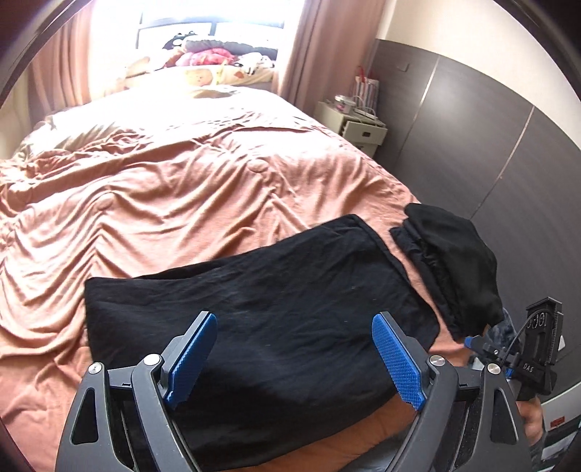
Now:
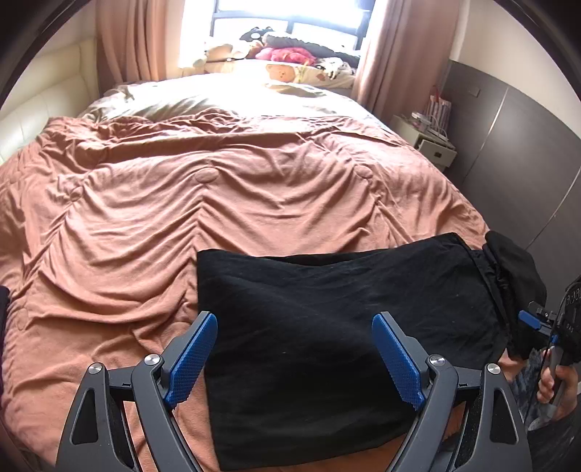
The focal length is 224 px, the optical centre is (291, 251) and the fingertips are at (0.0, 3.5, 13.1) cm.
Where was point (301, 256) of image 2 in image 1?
[173, 270]
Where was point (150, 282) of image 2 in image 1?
[62, 314]
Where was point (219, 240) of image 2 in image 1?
[110, 265]
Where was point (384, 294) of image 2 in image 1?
[253, 299]
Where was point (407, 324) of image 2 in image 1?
[280, 332]
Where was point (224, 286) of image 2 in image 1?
[95, 311]
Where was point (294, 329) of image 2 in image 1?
[141, 347]
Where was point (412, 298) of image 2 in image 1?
[289, 299]
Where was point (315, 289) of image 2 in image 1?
[177, 304]
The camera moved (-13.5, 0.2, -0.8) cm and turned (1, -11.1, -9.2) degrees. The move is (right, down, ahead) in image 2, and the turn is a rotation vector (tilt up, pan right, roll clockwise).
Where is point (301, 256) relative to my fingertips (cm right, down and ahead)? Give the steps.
Match in image 1: (173, 270)
Lens distortion: too large to triangulate
Depth by eye ≈ 33.9 cm
Right of the camera = (x - centre x) · depth / focal length = (301 - 291) · 33.9 / 224 = 1.5 cm
Down from the camera = (y - centre y) · depth / focal length = (256 - 251) · 33.9 / 224 = 0.8 cm
Offset = (right, down, depth) - fingertips = (1.5, 0.8, 33.9) - (0.0, 3.5, 13.1) = (1.5, -2.7, 20.8) cm
Between the fingers? no
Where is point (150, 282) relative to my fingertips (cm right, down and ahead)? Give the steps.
Match in image 1: (62, 314)
Lens distortion: too large to triangulate
Depth by eye ≈ 27.9 cm
Right of the camera ≈ -20.7 cm
Down from the camera ≈ 4.5 cm
Offset = (right, down, depth) - fingertips = (-20.7, 4.5, 27.9) - (0.0, 3.5, 13.1) = (-20.7, 1.0, 14.8) cm
Between the fingers? no
